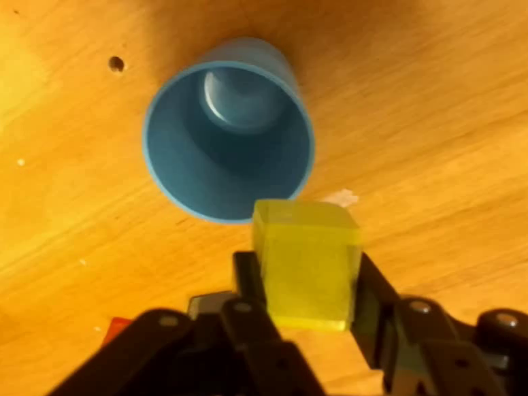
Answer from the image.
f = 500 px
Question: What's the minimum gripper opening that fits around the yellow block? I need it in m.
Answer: 0.031 metres

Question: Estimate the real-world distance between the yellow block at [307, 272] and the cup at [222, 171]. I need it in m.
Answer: 0.134 metres

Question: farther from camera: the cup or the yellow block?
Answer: the cup

